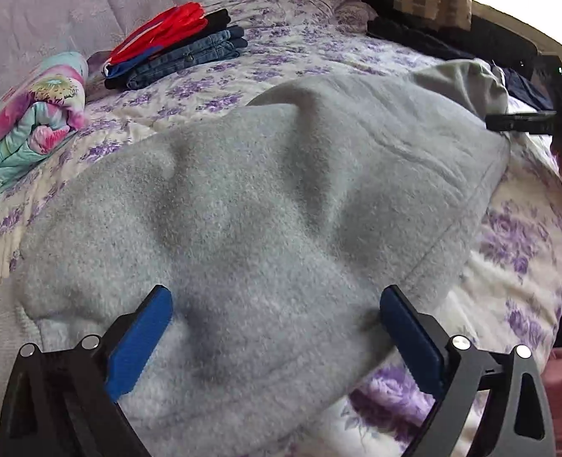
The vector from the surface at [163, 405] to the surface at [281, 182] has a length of 0.14 m.
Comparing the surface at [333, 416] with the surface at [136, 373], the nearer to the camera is the surface at [136, 373].
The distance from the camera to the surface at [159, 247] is 0.13 m.
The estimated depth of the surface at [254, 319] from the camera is 0.11 m.
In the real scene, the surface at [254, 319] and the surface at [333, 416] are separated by 0.06 m, point to point.
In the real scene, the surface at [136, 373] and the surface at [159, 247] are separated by 0.07 m, point to point.
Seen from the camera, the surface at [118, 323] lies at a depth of 0.08 m.
